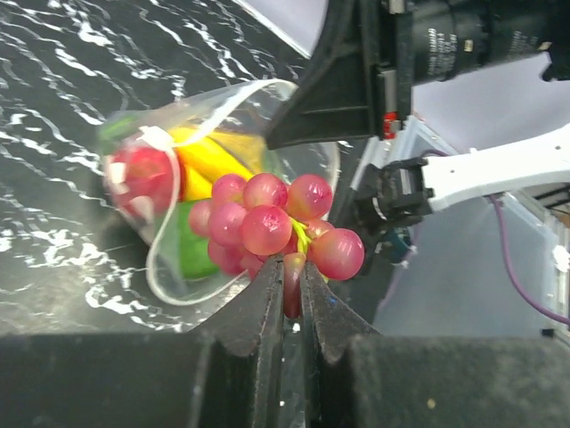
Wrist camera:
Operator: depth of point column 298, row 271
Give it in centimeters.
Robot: Roughly 12.6 centimeters.
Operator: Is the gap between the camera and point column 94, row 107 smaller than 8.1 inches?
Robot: No.
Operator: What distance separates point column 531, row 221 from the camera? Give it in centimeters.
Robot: It's roughly 87.5 centimeters from the lens.
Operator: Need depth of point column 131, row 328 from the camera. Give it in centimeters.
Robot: It's about 44.0 centimeters away.
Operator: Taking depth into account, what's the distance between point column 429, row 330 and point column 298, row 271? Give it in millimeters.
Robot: Estimated: 586 millimeters.
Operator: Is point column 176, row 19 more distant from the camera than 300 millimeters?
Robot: Yes.
